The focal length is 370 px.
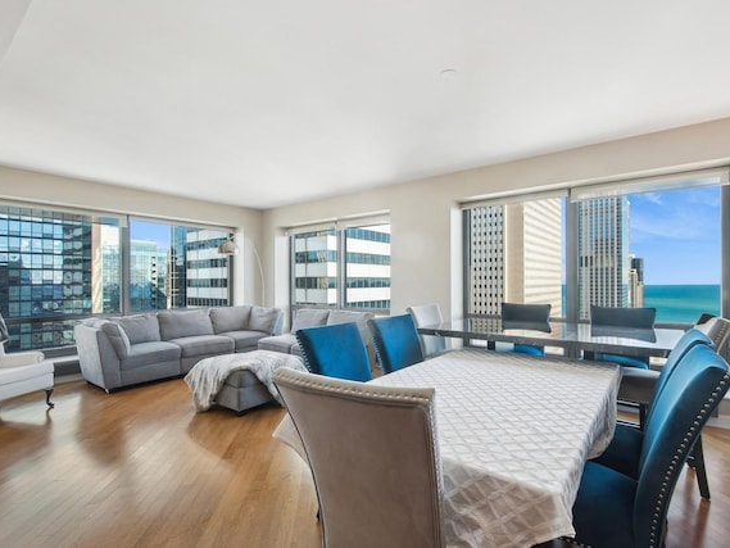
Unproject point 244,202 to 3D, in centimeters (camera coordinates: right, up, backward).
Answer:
(-199, 119, -626)

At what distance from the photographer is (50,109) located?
2913 mm

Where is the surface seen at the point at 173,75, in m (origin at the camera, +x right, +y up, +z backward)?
(-1.21, 1.26, -2.41)

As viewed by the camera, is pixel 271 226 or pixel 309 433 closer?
pixel 309 433

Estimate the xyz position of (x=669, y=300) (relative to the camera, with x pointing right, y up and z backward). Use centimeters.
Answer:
(289, -26, -337)

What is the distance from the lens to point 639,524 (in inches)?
41.6

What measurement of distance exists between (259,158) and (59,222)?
303 cm

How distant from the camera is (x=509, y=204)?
4.34 m

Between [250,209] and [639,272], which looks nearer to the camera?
[639,272]

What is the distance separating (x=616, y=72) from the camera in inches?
89.2

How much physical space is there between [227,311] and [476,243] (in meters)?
3.97

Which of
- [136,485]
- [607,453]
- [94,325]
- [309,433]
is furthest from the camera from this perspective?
[94,325]

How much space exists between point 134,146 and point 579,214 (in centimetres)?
455

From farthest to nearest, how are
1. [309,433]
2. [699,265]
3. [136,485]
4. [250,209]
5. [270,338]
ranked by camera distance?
[250,209] → [270,338] → [699,265] → [136,485] → [309,433]

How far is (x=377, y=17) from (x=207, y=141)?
2280 millimetres

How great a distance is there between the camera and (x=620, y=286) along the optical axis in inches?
142

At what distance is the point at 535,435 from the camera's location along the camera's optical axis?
122cm

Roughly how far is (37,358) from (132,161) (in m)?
2.20

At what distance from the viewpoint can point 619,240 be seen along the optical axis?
3.64 meters

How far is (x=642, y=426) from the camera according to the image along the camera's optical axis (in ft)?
6.62

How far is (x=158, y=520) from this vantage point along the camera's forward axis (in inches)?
78.2

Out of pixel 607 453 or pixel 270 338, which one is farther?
pixel 270 338

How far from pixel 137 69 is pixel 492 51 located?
7.06 feet
